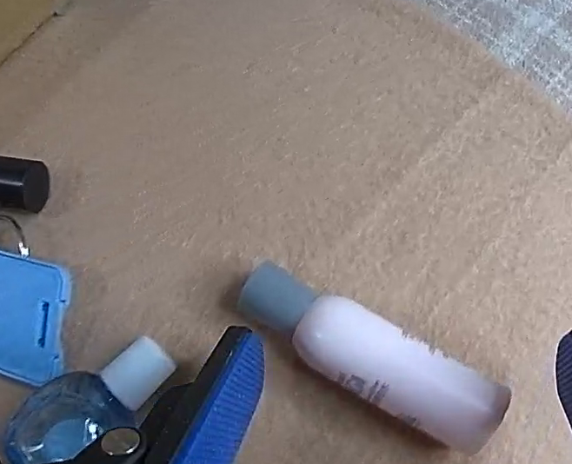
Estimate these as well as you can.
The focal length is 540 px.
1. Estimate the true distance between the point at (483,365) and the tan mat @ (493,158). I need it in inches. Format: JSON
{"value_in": 2.6}
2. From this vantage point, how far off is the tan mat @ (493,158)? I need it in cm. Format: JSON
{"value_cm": 16.1}
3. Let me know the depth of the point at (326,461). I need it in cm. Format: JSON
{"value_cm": 13.2}
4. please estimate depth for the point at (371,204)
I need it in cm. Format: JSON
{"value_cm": 15.8}
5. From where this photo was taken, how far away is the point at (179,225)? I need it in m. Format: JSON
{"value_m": 0.160}
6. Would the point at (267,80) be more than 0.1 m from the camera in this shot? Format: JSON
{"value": true}
